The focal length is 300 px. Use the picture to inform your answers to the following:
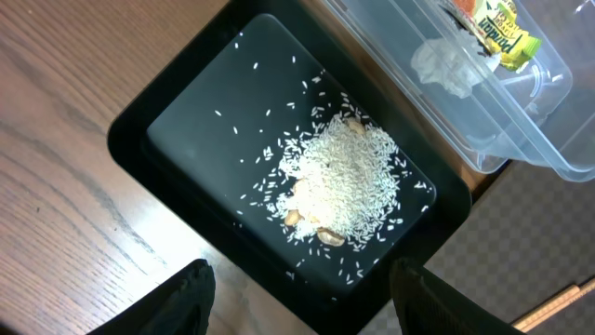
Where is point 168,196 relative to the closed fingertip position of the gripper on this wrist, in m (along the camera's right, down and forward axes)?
(-0.110, -0.009, 0.159)

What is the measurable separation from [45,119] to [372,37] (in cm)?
29.7

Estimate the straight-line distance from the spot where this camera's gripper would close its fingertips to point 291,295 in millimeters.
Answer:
212

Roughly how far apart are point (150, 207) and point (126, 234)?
0.033 meters

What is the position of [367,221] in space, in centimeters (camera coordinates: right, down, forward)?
(6.7, 5.4, 30.0)

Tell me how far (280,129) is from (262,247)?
11.4cm

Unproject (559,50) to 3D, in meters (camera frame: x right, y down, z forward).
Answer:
(0.264, -0.119, 0.305)

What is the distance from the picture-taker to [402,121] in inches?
11.01

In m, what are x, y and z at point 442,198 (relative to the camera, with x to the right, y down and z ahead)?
(0.144, 0.031, 0.303)

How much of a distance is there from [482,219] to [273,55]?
0.267 metres

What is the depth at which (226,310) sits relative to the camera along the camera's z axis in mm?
297

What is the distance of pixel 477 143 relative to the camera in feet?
0.967

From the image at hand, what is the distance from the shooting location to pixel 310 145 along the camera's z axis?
11.20 inches

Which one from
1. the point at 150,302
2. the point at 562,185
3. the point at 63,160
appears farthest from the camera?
the point at 562,185

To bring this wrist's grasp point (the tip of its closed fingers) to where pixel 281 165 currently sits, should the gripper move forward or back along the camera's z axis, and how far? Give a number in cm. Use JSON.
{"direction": "forward", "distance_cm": 18.8}

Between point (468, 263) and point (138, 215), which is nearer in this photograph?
point (138, 215)

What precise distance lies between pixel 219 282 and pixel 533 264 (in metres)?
0.335

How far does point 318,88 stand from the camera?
0.921ft

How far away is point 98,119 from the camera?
26.3cm

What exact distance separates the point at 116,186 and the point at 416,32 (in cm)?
28.3

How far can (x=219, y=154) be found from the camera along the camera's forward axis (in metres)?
0.276

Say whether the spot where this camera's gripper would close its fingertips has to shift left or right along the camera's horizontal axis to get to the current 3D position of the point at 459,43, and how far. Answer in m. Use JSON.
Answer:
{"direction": "right", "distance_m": 0.105}

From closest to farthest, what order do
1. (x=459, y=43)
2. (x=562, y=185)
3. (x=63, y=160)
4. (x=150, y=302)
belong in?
(x=150, y=302), (x=459, y=43), (x=63, y=160), (x=562, y=185)

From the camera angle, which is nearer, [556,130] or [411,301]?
[411,301]

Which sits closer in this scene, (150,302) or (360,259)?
(150,302)

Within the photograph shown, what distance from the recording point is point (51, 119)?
258 mm

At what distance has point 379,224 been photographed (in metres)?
0.303
